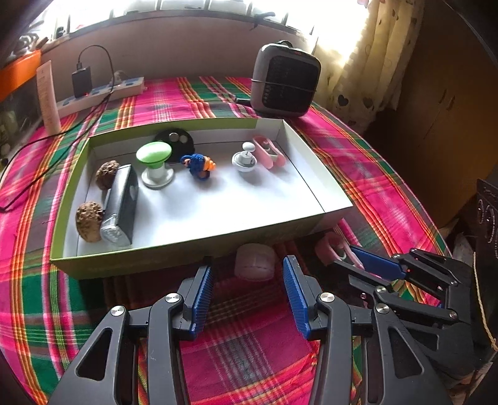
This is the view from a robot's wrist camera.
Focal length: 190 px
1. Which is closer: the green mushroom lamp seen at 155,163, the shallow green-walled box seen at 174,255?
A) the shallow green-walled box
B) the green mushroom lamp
A
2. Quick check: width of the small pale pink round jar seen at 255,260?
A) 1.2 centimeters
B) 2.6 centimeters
B
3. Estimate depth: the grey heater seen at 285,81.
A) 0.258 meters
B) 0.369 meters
A
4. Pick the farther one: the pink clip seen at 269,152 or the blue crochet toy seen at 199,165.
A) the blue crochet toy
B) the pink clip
B
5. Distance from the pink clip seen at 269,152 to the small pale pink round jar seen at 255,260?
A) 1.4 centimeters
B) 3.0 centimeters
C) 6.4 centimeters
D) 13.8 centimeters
D
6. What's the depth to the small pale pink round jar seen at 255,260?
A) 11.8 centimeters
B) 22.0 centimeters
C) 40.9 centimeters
A
